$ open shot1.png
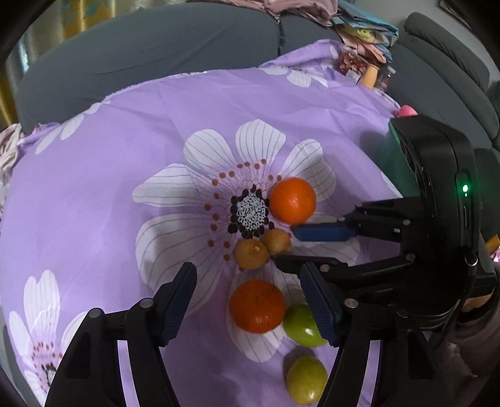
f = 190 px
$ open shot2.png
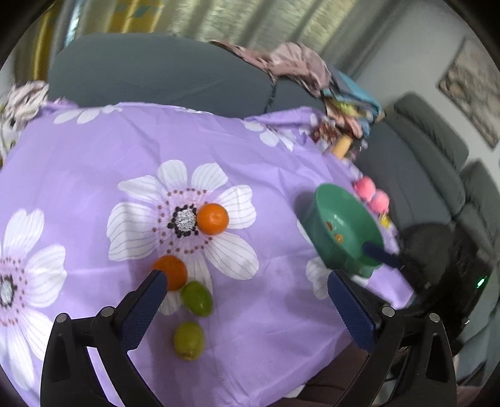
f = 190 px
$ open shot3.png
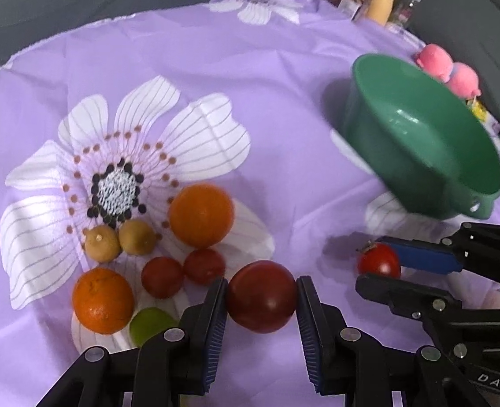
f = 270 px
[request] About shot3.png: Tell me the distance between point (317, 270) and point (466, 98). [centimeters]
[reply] 64.0 cm
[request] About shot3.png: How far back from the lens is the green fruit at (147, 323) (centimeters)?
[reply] 13.7 cm from the camera.
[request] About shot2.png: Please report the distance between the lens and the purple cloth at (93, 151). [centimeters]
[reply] Its depth is about 25.5 cm.
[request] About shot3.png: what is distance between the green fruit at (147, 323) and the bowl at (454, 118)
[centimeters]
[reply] Approximately 39.5 cm.
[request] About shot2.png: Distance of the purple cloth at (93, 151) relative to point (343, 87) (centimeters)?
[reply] The distance is about 82.8 cm.
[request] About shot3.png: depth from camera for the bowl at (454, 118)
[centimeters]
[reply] About 26.8 cm from the camera.
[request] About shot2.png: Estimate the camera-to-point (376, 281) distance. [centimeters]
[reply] 38.2 cm, roughly.
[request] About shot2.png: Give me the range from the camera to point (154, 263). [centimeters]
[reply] About 19.6 cm from the camera.
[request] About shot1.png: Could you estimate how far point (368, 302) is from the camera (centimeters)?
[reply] 8.3 cm, roughly.
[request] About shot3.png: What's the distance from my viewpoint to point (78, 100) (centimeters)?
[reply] About 23.4 cm from the camera.
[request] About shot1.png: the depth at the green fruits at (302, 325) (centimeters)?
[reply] Approximately 12.1 cm.
